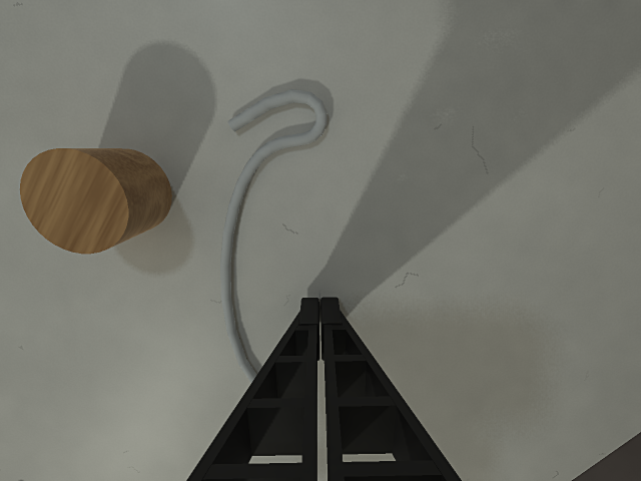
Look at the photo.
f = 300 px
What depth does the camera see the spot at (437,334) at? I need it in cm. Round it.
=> Close to 15 cm.
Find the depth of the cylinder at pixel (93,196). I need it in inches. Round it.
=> 4 in or so.
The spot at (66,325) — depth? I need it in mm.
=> It's about 154 mm away.
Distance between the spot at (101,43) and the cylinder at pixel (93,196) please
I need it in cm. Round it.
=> 6 cm
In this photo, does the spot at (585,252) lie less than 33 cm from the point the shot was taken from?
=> Yes
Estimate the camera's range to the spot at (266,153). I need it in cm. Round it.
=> Roughly 13 cm.
